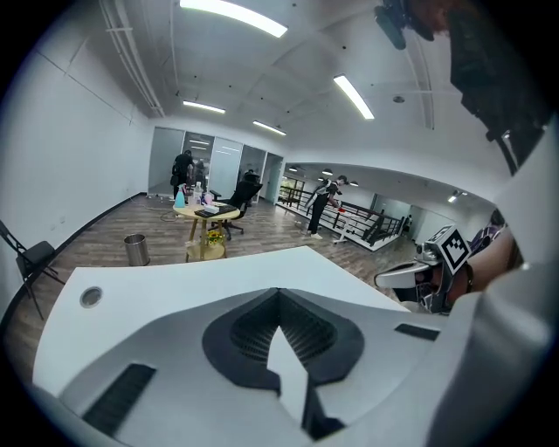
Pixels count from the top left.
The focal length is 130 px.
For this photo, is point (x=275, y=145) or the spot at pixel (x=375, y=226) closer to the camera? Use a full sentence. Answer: In this photo, of point (x=275, y=145) and the spot at pixel (x=375, y=226), the one closer to the camera is the spot at pixel (x=375, y=226).
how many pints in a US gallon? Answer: 8 pints
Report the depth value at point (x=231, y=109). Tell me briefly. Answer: The camera's distance to point (x=231, y=109) comes out to 3.76 m.
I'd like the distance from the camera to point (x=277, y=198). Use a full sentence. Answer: Seen from the camera, point (x=277, y=198) lies at a depth of 5.82 m.
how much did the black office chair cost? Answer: Can't tell from the photo.
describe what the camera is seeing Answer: A fisheye view over a white tabletop with dark gripper parts up front, and behind it a large white room with a wood-look floor, a round table, a black office chair and a few people.
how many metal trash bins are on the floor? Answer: There is one metal trash bin on the floor.
